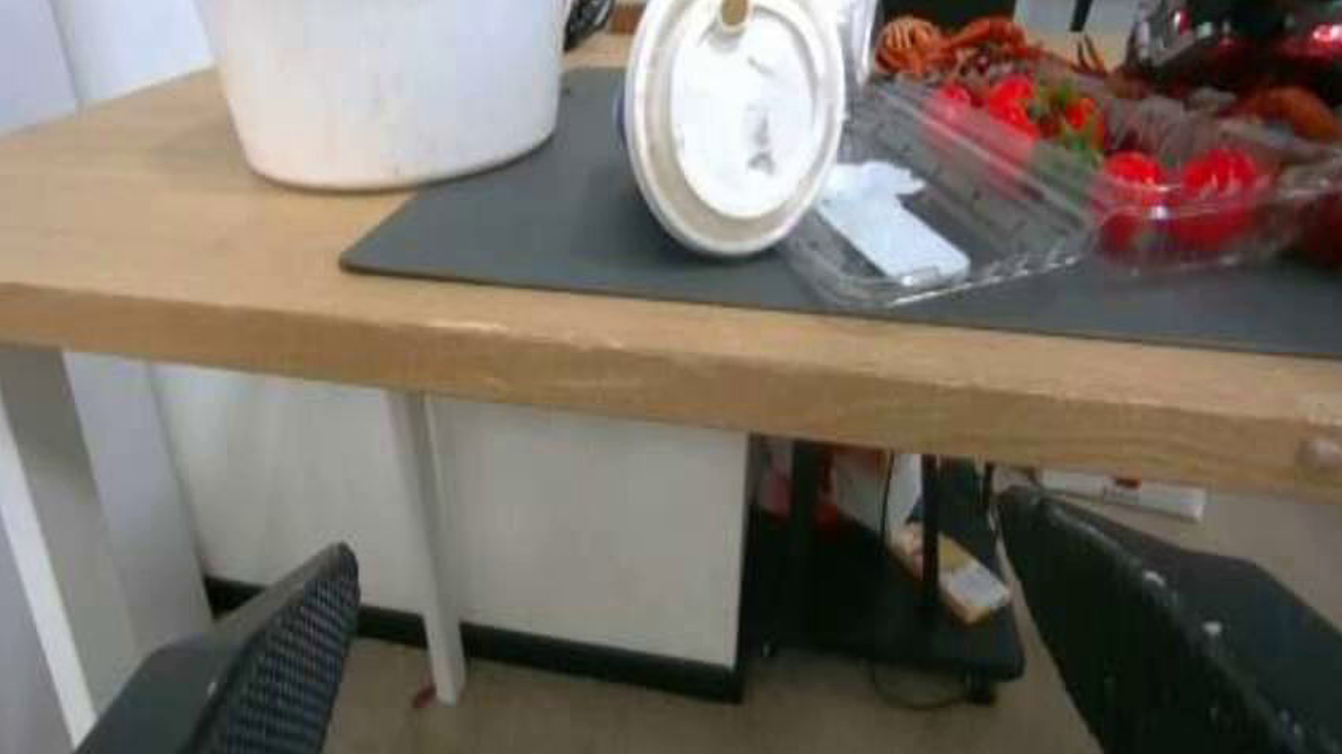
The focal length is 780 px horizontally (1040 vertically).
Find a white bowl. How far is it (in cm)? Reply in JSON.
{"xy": [388, 48], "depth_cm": 37.3}
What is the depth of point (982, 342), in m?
0.266
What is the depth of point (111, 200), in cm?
42.6
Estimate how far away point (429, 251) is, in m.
0.343
